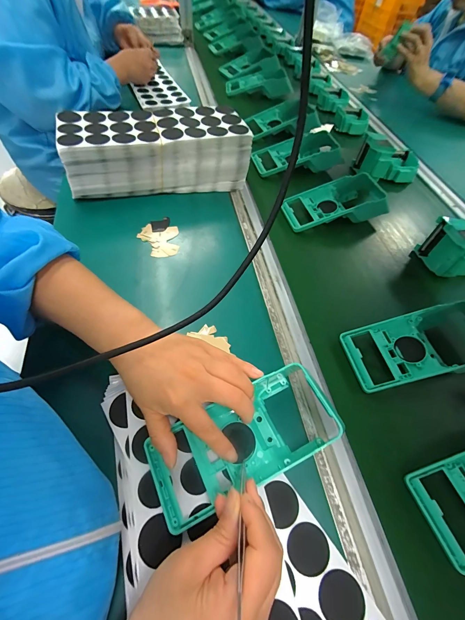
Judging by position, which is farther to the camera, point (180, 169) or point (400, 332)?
point (180, 169)

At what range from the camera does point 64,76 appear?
1.831 ft

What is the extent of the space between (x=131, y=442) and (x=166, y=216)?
1.192 ft

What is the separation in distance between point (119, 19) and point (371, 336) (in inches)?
41.42

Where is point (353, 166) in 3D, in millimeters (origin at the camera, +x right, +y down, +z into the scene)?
(273, -324, 628)

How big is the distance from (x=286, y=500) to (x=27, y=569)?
0.633 feet

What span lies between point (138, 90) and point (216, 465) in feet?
2.87

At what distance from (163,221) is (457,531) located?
0.52 meters

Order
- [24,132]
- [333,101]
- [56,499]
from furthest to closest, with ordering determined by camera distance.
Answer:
[333,101], [24,132], [56,499]

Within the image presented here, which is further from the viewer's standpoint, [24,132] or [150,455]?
[24,132]

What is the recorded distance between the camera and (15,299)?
243mm

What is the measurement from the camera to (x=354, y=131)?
0.71 metres

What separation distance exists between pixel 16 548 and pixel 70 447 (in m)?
0.06

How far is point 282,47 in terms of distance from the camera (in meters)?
1.05

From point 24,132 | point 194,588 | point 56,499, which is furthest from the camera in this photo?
point 24,132

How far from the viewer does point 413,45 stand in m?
0.73

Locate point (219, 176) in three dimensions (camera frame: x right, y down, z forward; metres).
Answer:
(-0.025, -0.245, 0.513)

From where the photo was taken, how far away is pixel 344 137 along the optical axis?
0.72 m

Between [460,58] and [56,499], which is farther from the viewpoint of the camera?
[460,58]

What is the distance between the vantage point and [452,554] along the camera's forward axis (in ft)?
0.83

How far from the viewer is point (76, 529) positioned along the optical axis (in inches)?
7.60

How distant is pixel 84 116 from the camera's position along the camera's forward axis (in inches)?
18.02

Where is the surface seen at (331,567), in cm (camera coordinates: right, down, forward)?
(8.1, 21.1, 22.7)
